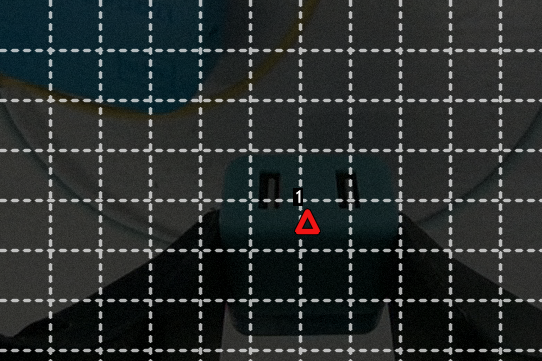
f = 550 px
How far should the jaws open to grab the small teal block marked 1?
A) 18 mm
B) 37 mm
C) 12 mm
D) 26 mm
B) 37 mm
